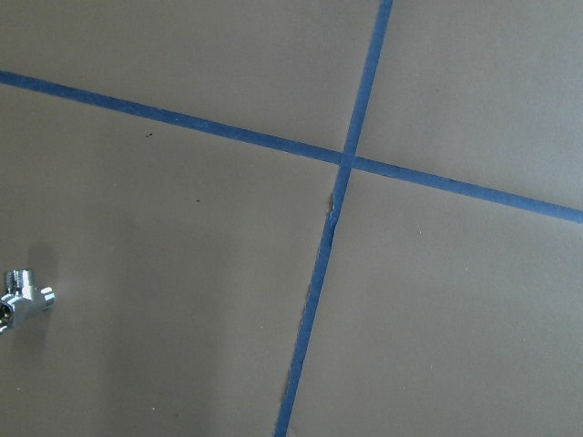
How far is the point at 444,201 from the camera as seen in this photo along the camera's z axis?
344 millimetres

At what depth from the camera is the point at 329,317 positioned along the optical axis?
34.5cm

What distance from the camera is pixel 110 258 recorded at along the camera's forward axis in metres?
0.338

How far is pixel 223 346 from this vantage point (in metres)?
0.343

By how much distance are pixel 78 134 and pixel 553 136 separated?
0.384 m

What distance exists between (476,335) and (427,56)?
232 millimetres

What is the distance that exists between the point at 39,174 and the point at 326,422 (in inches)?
12.10

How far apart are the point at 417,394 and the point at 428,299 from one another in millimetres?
80

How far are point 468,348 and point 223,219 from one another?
22.8 centimetres

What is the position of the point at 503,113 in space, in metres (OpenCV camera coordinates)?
(0.172, -0.085, 0.343)

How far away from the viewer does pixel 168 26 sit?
0.334 metres

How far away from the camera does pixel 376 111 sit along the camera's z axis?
1.117 ft

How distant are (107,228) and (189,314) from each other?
3.77 inches

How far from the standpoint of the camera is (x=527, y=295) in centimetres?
34.9

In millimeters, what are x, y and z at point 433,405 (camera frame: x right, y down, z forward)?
(117, 157, 350)

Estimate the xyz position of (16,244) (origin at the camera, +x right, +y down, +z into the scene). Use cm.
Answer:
(-22.1, 2.2, 33.6)

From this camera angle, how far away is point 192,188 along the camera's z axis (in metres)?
0.339

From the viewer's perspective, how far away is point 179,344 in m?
0.342
